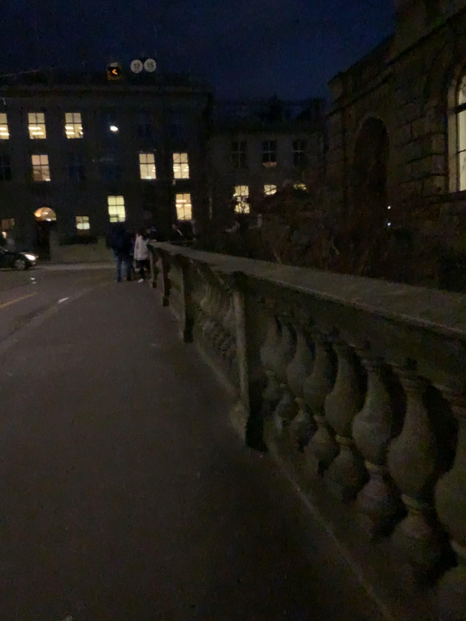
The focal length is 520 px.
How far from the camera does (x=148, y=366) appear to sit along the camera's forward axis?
4965 mm

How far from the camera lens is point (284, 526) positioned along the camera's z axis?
2.20 m

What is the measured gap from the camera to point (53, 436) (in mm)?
3418

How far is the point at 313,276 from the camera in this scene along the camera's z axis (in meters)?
2.08

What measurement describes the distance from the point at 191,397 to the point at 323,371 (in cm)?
186

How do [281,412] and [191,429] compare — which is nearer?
[281,412]

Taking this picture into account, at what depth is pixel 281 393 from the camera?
2.85 meters

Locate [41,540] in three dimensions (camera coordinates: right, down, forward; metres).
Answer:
(-0.82, 1.02, 2.25)

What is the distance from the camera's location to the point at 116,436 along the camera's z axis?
10.9 feet

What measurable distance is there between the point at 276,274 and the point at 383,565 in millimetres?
1225

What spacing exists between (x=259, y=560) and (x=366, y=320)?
103 cm

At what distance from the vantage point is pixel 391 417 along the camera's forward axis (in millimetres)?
1792

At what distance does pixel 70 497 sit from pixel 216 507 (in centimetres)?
75

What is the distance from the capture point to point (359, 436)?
1963mm

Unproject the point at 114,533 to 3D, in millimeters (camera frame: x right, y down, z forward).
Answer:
(-509, 993, 2248)

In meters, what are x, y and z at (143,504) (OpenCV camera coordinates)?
(-0.42, 0.95, 2.47)

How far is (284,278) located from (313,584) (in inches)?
45.6

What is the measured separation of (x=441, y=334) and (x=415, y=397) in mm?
482

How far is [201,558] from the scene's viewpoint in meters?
2.03
